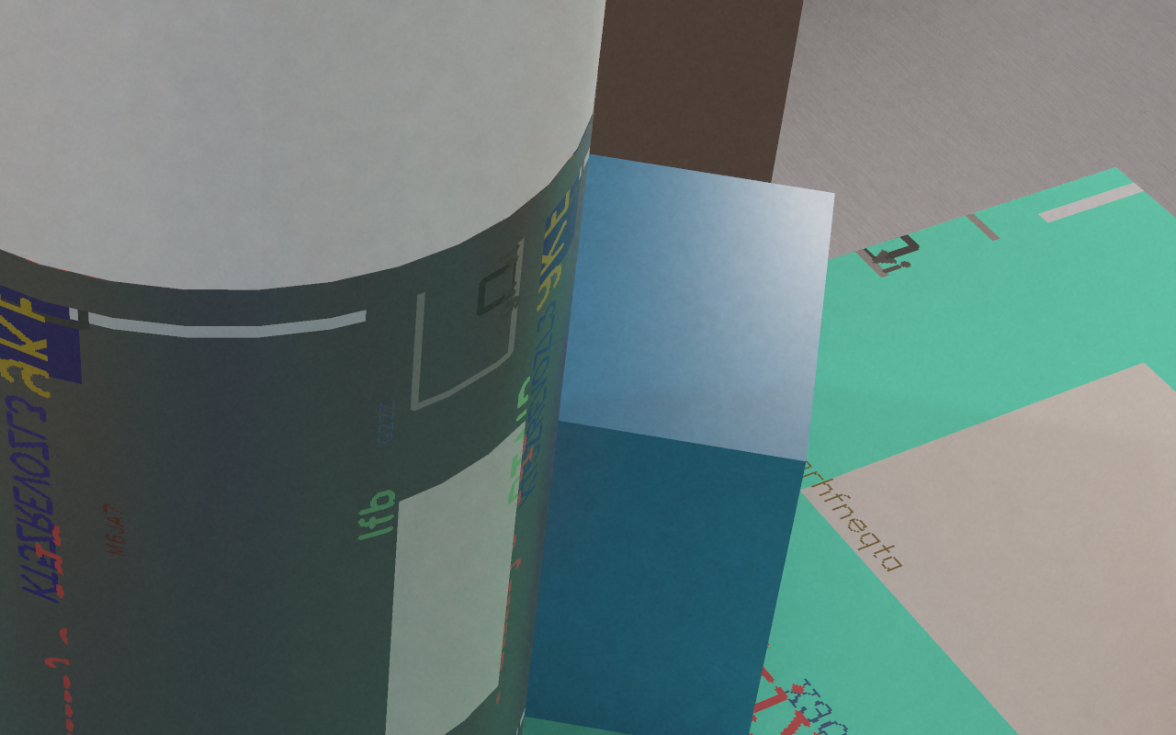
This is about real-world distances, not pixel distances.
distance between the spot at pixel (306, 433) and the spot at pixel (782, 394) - 5.0 inches.
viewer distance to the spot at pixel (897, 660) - 15.6 inches.
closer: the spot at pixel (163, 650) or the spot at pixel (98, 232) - The spot at pixel (98, 232).
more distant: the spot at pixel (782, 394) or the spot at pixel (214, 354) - The spot at pixel (782, 394).
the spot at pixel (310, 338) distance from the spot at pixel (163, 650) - 1.8 inches.
